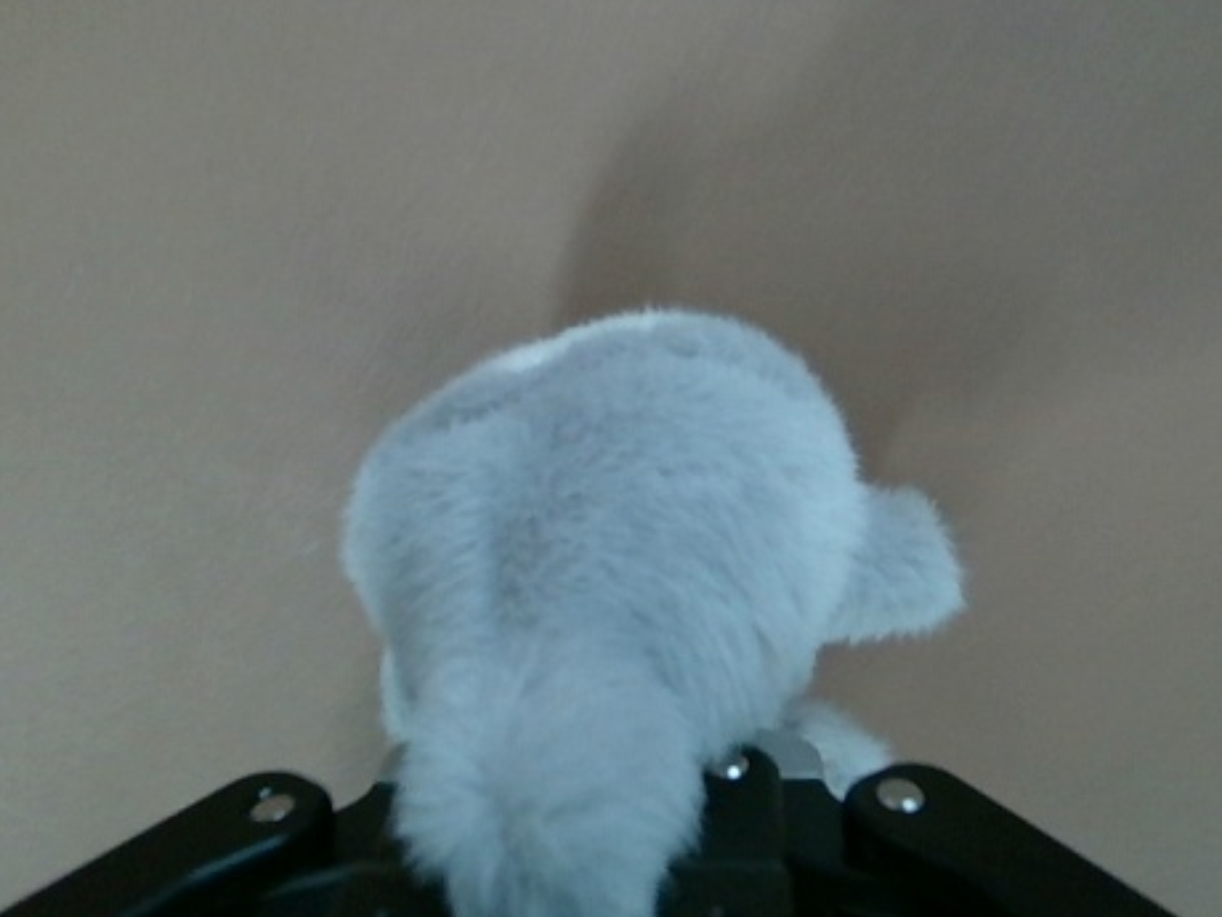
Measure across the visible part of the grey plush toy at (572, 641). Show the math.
Actual size ≈ 7.1 cm
Endpoints: (397, 771), (848, 438)
Size in the image = √((848 − 397)² + (771 − 438)²) = 561 px
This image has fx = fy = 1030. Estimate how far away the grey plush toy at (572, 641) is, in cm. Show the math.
Depth = focal length × actual size ÷ size in the image = 1030 × 7.1 ÷ 561 = 13.0 cm
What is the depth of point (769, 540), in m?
0.129
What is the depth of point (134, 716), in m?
0.220
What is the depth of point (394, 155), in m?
0.194
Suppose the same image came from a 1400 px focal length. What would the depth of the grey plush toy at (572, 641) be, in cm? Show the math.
Depth = focal length × actual size ÷ size in the image = 1400 × 7.1 ÷ 561 = 17.7 cm
